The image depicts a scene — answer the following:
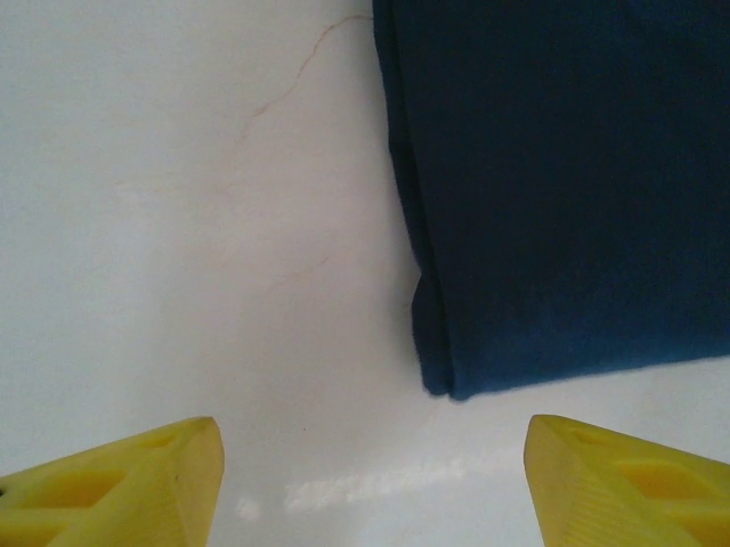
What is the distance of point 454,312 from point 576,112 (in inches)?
4.49

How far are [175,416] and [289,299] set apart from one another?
72mm

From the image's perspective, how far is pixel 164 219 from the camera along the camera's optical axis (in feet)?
0.635

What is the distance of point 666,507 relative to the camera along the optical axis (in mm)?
59

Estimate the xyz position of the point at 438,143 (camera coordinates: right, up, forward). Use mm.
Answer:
(31, 56, 193)

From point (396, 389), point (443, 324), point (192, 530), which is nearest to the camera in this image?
point (192, 530)

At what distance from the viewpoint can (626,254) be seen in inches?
7.71

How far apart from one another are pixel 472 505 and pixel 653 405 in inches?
4.18

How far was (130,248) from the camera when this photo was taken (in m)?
0.192

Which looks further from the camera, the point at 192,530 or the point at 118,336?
the point at 118,336

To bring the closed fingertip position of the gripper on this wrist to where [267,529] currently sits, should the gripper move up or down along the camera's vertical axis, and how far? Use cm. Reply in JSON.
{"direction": "down", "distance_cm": 8.4}

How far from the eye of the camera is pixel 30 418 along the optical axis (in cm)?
19.0

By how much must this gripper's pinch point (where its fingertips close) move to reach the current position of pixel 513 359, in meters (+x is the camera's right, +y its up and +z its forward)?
(0.060, -0.001, 0.093)

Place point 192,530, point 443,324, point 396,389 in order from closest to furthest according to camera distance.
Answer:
point 192,530
point 443,324
point 396,389

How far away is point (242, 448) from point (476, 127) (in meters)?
0.179

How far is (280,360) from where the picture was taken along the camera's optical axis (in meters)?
0.203

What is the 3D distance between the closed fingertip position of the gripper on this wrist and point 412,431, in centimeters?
12.7

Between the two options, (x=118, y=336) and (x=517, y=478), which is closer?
(x=118, y=336)

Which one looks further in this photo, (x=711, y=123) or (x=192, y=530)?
(x=711, y=123)

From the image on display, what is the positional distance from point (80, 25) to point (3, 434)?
0.578 ft

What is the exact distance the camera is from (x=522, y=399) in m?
0.219

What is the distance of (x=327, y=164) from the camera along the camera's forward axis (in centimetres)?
20.1

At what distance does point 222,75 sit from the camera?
194 millimetres

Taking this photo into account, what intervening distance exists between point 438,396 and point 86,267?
0.162 meters

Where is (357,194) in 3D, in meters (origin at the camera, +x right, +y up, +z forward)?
(-0.004, 0.036, 0.204)

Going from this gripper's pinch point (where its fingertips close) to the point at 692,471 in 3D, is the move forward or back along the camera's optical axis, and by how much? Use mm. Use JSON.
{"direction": "back", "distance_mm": 26}

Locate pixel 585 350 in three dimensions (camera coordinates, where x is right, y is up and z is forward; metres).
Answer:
(0.094, -0.033, 0.190)
